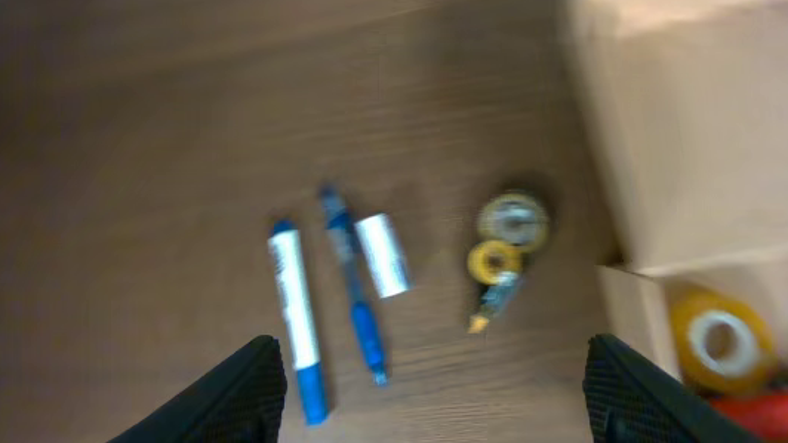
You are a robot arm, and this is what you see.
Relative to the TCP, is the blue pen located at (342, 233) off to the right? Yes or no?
No
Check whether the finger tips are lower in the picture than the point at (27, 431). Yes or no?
No
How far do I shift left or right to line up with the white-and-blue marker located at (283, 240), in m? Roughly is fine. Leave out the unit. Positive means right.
-0.11
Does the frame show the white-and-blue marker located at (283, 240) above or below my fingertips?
Above
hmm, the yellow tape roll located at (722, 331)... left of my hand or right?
right
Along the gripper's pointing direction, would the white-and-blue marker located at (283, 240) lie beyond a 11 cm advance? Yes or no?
Yes
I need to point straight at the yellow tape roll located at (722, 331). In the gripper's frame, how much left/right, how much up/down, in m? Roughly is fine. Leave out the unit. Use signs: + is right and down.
(0.18, 0.14)
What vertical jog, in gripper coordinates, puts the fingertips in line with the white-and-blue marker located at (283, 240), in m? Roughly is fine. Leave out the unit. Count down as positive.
0.11
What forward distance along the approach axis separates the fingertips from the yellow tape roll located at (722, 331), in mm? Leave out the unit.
161
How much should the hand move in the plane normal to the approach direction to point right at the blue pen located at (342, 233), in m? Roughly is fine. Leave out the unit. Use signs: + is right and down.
(-0.07, 0.10)
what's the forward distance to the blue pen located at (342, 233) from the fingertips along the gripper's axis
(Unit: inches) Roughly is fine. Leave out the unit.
9
